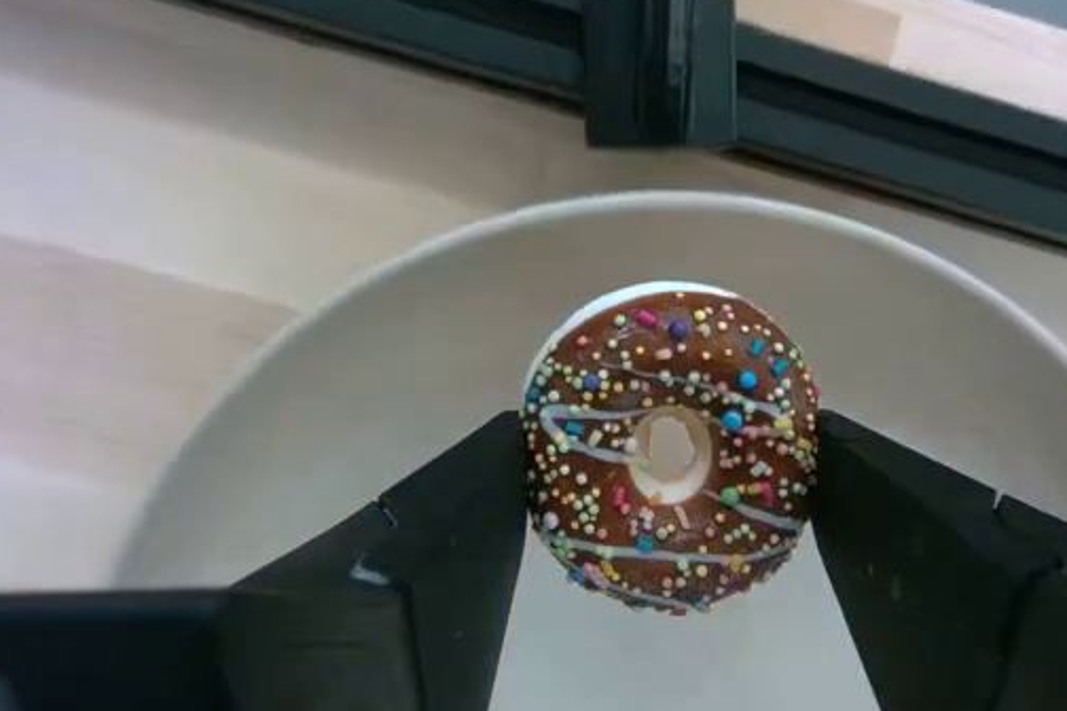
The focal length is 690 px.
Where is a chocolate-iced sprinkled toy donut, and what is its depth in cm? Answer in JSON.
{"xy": [672, 398], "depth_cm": 9.7}
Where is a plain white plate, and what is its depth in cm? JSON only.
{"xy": [390, 373], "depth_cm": 12.5}
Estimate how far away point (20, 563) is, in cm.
14.0
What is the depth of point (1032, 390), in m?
0.120
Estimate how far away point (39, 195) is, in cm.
13.6
